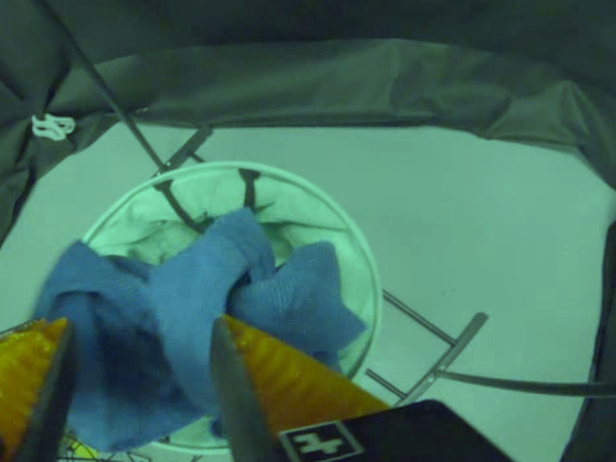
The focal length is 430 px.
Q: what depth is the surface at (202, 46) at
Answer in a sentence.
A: The surface at (202, 46) sits about 64.6 cm away.
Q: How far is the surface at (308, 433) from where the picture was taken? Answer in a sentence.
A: I'd estimate 9.0 cm.
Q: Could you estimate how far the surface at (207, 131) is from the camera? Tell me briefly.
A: 81.0 cm or so.
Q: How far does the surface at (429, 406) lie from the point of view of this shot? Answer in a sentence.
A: Its depth is about 10.3 cm.
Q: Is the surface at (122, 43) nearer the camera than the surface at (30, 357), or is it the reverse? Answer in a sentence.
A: I'd say the surface at (30, 357).
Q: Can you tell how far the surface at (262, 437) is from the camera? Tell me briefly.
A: Around 9.5 cm.
